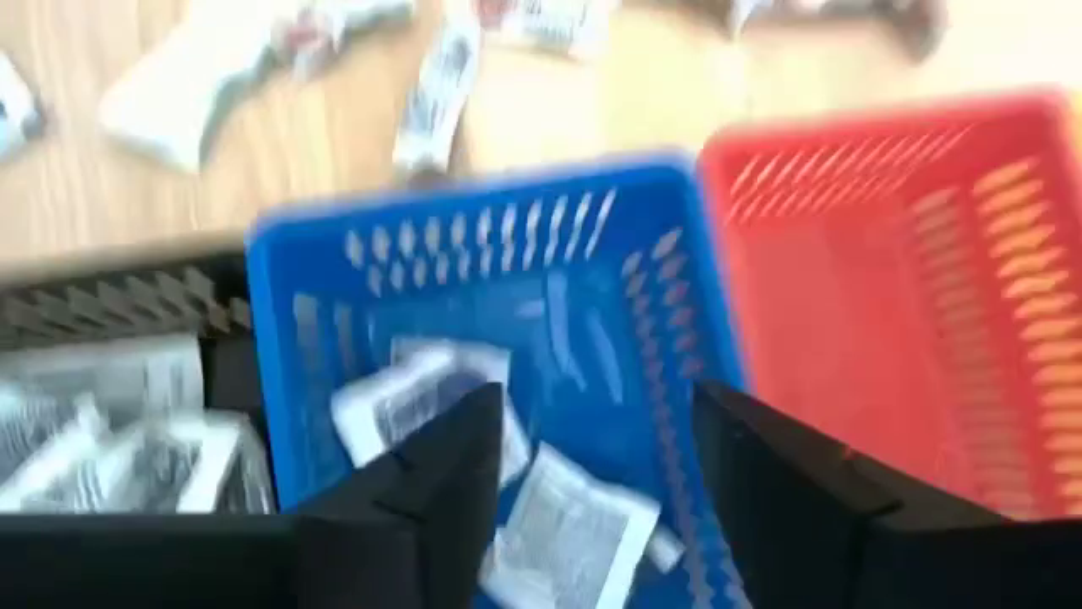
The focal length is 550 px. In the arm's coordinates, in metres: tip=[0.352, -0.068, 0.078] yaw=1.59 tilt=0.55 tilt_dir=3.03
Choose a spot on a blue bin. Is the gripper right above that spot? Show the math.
Blue bin: pixel (491, 305)
Going straight down, the gripper lands at: (557, 405)
Offset right in the picture ≈ -0.022 m
Offset up in the picture ≈ 0.032 m
Picture right, in the arm's axes = (cos(yaw), sin(yaw)) = (cos(1.59), sin(1.59)) = (-0.019, 1.000)
Picture up, in the arm's axes = (-sin(yaw), cos(yaw)) = (-1.000, -0.019)
Move = offset right × picture right + offset up × picture up = -0.022 × (-0.019, 1.000) + 0.032 × (-1.000, -0.019) = (-0.032, -0.023) m
Target = tip + move = (0.352, -0.068) + (-0.032, -0.023) = (0.320, -0.091) m
Length of the move = √((-0.032)² + (-0.023)²) = 0.039 m
Lined up (within 0.02 m)? 0.039 ≥ 0.02, so no
